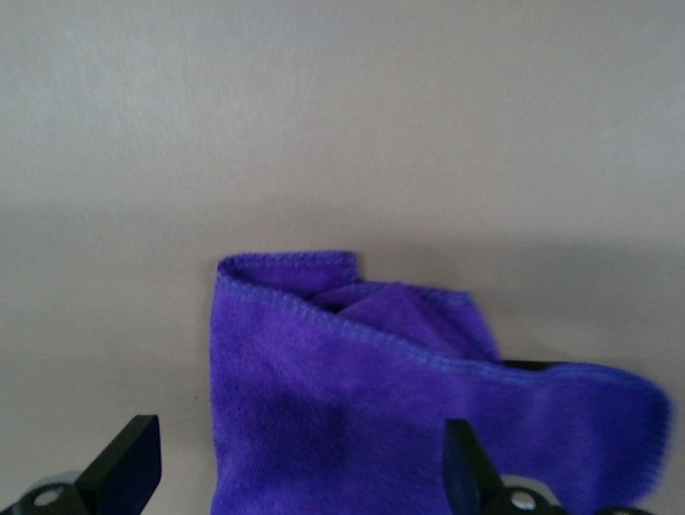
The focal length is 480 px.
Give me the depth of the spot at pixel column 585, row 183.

Looks like 190 millimeters.

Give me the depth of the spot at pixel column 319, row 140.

Looks like 192 millimeters.

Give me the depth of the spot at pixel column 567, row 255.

Looks like 195 millimeters.

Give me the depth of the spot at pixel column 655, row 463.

Looks like 193 millimeters.

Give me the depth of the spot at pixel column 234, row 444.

Looks like 194 millimeters.

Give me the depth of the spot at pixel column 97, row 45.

Looks like 190 millimeters.

